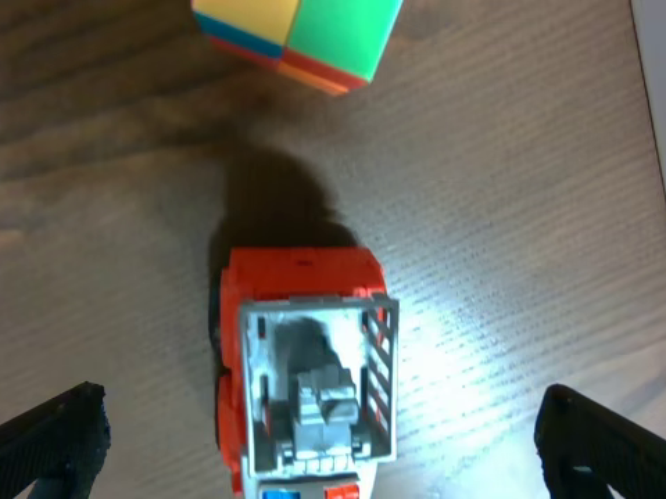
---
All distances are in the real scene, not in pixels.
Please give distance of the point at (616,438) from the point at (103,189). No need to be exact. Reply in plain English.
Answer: The distance is about 17 cm.
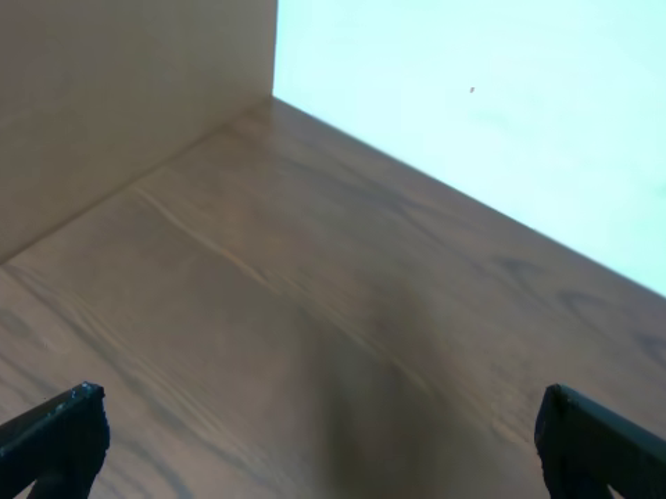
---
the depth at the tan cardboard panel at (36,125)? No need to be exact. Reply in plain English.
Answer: Looks like 49 cm.
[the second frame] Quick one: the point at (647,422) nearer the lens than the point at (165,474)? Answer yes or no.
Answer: no
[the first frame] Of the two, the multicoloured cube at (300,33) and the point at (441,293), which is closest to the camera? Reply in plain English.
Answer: the multicoloured cube at (300,33)
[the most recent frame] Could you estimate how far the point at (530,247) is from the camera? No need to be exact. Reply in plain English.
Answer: 70 cm or so.
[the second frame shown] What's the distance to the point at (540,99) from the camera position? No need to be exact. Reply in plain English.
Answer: Around 60 cm.
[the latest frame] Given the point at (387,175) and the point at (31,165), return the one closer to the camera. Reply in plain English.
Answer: The point at (31,165).
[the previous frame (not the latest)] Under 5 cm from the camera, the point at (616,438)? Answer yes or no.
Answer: no
